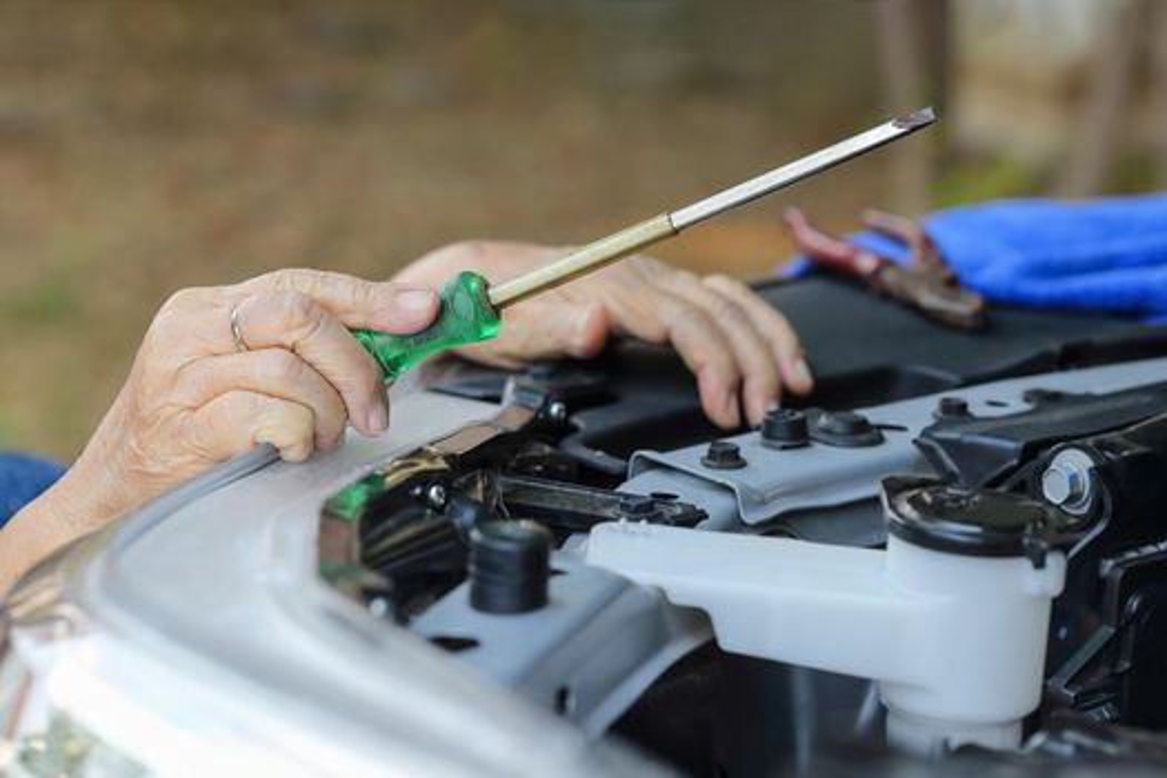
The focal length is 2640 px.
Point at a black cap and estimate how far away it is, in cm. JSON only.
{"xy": [972, 521], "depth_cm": 75.9}
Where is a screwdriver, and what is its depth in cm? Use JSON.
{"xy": [487, 301], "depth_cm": 87.8}
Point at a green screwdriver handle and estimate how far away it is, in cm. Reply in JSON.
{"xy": [443, 332], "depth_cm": 88.6}
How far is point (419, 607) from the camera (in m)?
0.778
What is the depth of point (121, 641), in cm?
71.3
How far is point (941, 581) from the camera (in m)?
0.762
